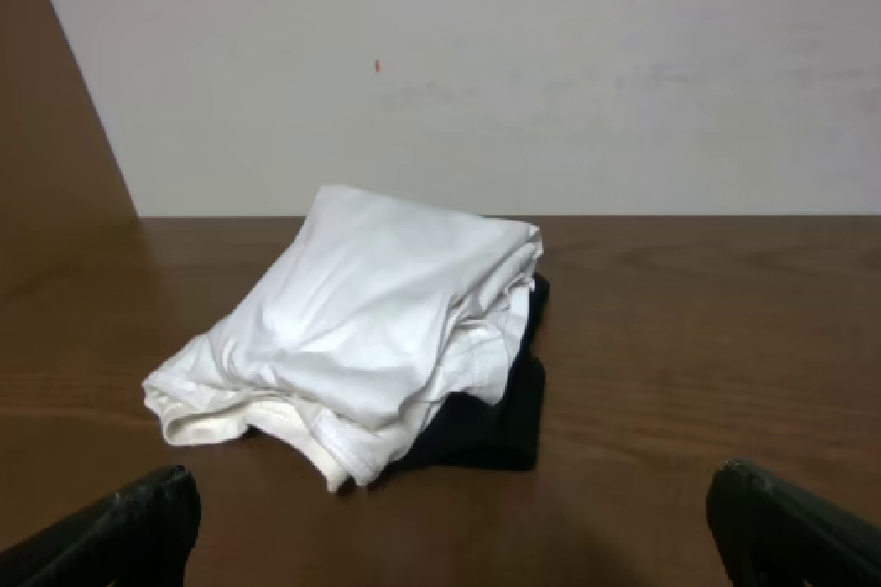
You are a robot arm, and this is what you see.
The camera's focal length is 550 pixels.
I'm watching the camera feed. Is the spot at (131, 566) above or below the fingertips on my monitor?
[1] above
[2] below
[2]
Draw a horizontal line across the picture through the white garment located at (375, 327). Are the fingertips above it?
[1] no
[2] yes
[1]
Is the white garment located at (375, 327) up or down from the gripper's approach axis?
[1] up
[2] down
[2]
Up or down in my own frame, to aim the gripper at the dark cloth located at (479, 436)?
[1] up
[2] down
[2]
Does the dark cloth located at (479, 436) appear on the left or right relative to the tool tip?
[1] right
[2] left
[1]
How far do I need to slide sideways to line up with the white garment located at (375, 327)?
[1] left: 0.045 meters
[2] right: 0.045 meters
[1]
